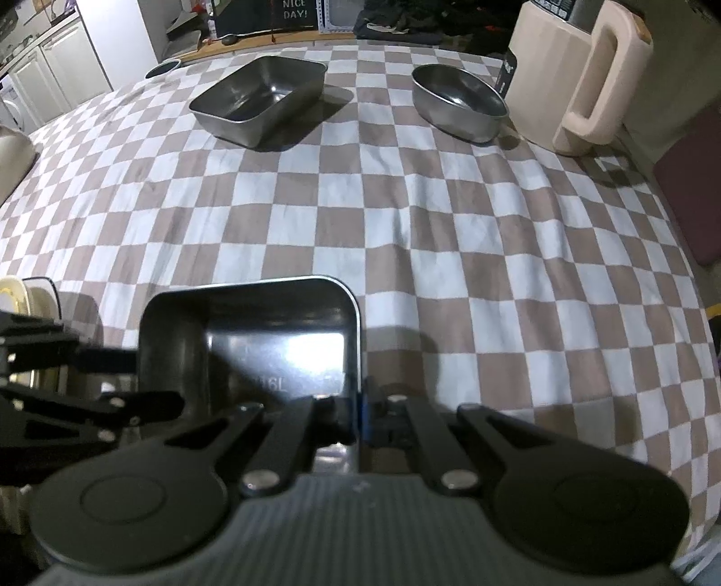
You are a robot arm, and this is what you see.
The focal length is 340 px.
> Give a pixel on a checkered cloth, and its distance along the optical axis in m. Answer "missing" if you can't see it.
[406, 217], 0.27 metres
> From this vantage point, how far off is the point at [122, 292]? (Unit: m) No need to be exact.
About 0.24 metres.
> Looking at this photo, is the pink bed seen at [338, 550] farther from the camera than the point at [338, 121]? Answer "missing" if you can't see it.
missing
